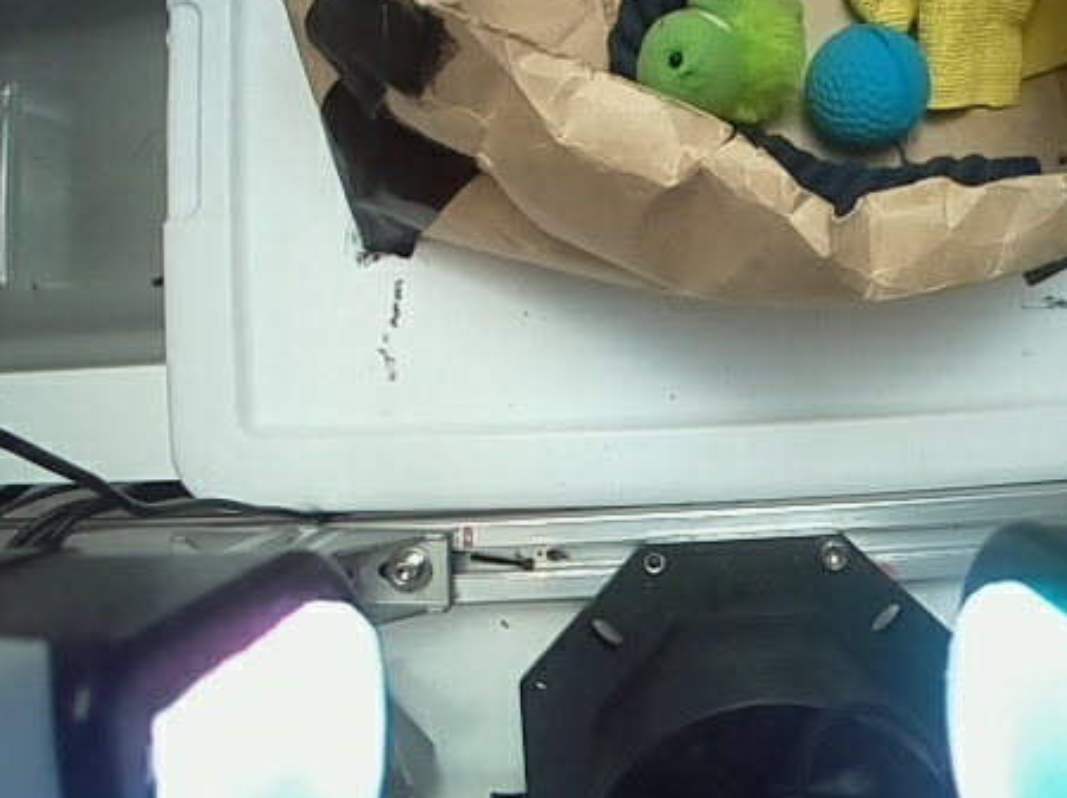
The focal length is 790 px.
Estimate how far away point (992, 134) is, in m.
0.276
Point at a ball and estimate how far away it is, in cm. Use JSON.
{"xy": [868, 89], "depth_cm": 25.0}
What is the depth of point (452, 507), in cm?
28.7
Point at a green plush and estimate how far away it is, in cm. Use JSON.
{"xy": [723, 55], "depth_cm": 24.6}
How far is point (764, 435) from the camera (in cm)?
28.5
